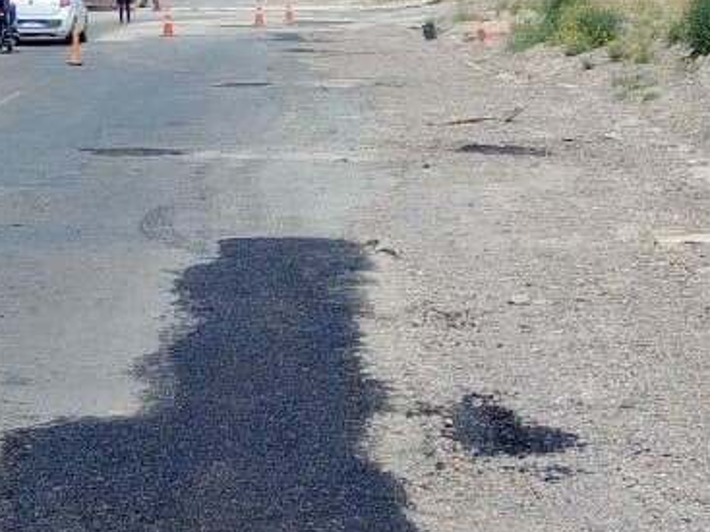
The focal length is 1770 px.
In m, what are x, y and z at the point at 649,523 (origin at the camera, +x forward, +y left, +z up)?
(5.90, -0.98, -0.85)

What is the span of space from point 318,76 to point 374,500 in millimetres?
21917

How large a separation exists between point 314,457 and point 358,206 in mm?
6714

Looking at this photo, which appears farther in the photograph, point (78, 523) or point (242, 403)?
point (242, 403)

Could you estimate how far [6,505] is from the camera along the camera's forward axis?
607 cm

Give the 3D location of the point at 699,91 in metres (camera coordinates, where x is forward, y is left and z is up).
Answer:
(20.16, -3.94, 1.99)

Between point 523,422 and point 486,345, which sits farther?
point 486,345

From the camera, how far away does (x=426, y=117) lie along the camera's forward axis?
66.8 ft

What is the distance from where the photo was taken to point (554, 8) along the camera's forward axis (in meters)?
33.1

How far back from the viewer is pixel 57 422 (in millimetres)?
7130

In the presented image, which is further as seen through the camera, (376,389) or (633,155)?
(633,155)

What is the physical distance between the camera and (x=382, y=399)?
753 centimetres

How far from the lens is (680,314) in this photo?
30.1 feet

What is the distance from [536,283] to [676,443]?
340 centimetres

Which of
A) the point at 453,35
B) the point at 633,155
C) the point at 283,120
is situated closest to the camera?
the point at 633,155

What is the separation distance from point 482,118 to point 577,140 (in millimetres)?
2551

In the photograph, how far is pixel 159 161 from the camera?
16062mm

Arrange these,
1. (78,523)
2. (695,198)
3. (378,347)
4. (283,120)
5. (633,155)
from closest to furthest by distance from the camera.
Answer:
(78,523), (378,347), (695,198), (633,155), (283,120)

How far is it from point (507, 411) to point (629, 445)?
0.70 meters

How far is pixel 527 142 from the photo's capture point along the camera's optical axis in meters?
17.5

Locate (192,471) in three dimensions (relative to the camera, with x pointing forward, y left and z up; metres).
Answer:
(6.47, 0.59, -0.75)

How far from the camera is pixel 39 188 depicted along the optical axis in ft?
46.4

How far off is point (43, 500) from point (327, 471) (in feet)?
3.40
